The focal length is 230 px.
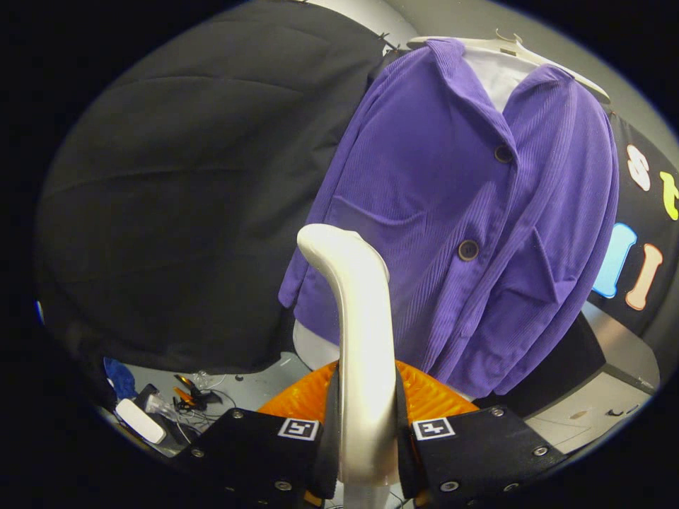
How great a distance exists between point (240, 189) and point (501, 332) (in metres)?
0.77

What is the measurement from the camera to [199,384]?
3.282ft

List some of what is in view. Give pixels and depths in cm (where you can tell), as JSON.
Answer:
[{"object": "purple jacket", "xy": [459, 213], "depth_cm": 20.2}, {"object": "hanger", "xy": [544, 60]}, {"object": "garment steamer", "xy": [360, 340], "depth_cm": 11.5}]

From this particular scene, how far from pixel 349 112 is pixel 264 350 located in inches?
51.76

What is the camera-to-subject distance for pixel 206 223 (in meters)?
0.65

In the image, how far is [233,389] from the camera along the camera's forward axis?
1050 mm

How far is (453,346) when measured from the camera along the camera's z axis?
0.588 feet

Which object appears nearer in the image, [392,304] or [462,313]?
[462,313]

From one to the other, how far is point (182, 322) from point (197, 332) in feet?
0.32

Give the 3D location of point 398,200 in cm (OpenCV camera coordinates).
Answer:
(6.3, -6.8, 23.9)

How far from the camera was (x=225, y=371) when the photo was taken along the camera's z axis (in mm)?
941

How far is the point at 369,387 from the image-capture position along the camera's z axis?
3.74 inches

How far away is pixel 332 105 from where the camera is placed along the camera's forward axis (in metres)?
0.71

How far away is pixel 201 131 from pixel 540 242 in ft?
2.59

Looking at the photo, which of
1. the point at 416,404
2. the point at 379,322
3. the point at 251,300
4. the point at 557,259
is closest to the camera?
the point at 416,404

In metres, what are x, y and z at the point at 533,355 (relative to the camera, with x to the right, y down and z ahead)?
(0.240, 0.145, 0.187)

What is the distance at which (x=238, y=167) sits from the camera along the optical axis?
25.02 inches

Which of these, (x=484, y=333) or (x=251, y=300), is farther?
(x=251, y=300)
